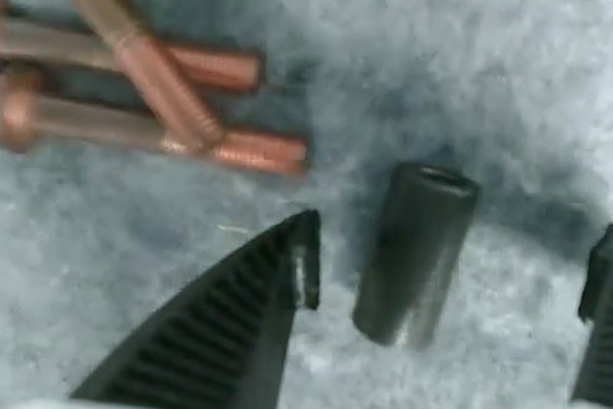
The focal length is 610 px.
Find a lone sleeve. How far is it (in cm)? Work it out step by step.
Location: (413, 252)
Endpoints: (382, 344), (441, 168)
Apparent span = √((441 − 382)² + (344 − 168)²) = 186 px
Physical span ≈ 3.6 cm
Depth = focal length × physical span / apparent span = 610 × 3.6 / 186 = 11.8 cm
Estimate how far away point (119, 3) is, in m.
0.13
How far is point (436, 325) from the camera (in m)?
0.12
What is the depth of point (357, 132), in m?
0.13
